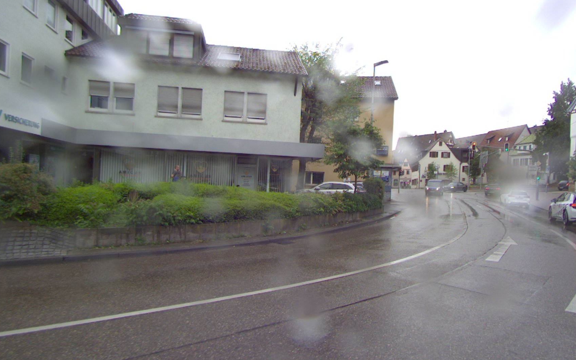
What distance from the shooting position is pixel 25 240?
22.5 feet

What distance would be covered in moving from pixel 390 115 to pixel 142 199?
24285 mm

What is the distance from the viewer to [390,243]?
9049mm

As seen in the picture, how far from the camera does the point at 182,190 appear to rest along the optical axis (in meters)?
10.5

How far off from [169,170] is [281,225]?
7.24 metres

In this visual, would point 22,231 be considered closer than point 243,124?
Yes

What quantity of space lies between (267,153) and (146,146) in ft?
19.6

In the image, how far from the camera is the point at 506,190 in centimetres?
2876

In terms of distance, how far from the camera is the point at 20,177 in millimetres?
7213

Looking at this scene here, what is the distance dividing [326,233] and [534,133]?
226 ft

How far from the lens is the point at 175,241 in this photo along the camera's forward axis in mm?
8422

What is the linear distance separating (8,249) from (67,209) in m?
1.31

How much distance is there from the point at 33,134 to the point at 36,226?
8243 mm

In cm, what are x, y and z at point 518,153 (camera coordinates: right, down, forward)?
(5500, -614, 8017)

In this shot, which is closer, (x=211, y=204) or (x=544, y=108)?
(x=211, y=204)

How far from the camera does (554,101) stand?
62.0 metres

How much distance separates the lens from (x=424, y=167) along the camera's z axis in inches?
2557

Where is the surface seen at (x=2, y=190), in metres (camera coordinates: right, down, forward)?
(-6.04, 0.22, 6.97)

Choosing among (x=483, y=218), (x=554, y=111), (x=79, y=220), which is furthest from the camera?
(x=554, y=111)

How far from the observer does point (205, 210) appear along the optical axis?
9.02 meters

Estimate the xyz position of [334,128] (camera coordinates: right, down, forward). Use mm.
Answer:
(2044, -2156, 14718)

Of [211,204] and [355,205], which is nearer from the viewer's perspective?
[211,204]

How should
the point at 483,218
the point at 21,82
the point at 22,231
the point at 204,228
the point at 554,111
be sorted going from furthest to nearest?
the point at 554,111 > the point at 483,218 > the point at 21,82 > the point at 204,228 > the point at 22,231
